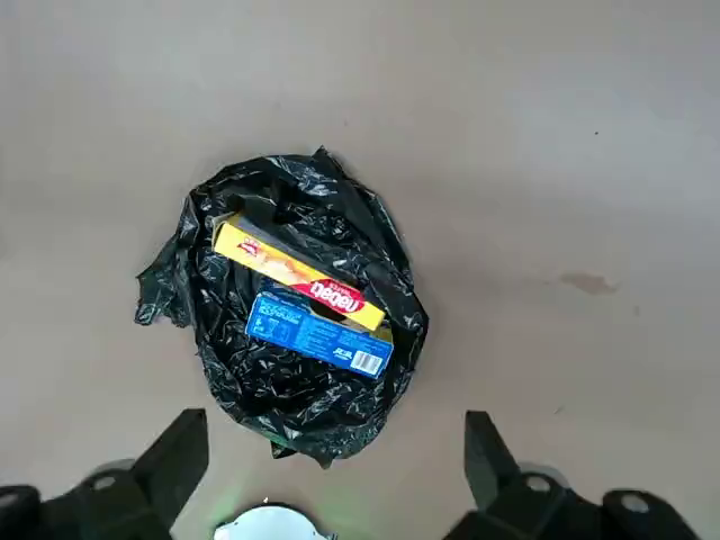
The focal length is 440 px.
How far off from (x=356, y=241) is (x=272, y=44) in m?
0.235

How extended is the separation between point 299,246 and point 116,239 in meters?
0.256

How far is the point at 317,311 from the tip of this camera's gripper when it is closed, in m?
0.381

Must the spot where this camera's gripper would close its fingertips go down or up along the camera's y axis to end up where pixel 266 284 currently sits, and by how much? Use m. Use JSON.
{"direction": "up", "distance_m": 0.041}

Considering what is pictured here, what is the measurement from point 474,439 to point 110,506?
91 mm

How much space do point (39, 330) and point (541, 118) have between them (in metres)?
0.700

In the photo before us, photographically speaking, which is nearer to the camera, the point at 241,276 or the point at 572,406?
the point at 241,276

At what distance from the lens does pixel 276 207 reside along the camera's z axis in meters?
0.463

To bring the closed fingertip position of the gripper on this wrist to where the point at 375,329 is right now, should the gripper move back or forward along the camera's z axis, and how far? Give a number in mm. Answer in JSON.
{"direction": "forward", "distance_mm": 344}

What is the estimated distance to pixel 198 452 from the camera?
5.26 inches

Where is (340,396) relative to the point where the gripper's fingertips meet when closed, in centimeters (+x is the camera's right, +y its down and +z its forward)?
(-2.1, 11.0, 42.5)

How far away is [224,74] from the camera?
485mm

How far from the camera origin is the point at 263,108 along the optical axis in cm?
49.8

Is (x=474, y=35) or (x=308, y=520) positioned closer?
(x=474, y=35)

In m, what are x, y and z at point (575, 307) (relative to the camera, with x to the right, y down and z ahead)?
(0.293, 0.043, 0.597)

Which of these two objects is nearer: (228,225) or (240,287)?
(228,225)

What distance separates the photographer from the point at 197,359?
60.6 cm

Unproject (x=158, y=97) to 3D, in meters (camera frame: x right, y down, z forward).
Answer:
(-0.231, -0.202, 0.490)

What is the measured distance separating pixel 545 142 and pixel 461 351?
294mm

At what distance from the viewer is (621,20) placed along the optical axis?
479 mm

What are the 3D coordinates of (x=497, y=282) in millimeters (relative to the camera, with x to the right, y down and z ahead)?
(181, 9, 581)

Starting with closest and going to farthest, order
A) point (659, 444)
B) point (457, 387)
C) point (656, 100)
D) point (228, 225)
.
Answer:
point (228, 225)
point (656, 100)
point (457, 387)
point (659, 444)

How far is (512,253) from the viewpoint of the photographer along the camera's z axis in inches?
22.34

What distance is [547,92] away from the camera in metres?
0.502

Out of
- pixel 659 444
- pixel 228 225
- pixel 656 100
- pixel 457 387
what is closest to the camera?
pixel 228 225

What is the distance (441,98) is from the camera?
50.0 centimetres

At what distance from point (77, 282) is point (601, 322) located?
708mm
